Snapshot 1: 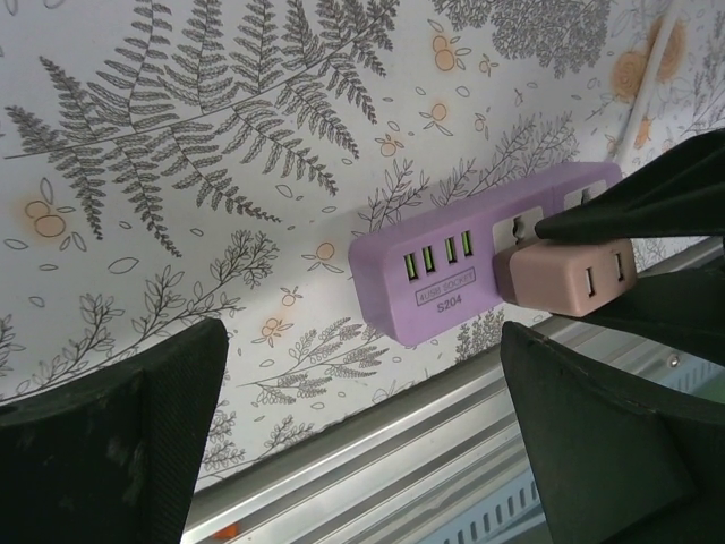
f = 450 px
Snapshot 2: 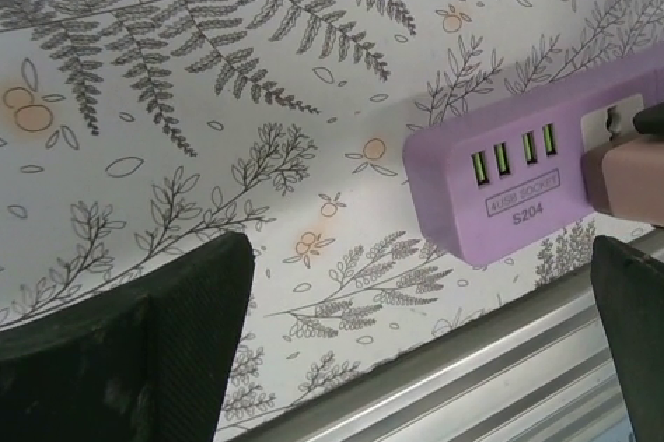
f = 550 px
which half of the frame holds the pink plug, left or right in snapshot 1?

right

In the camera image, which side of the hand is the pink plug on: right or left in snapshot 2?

right

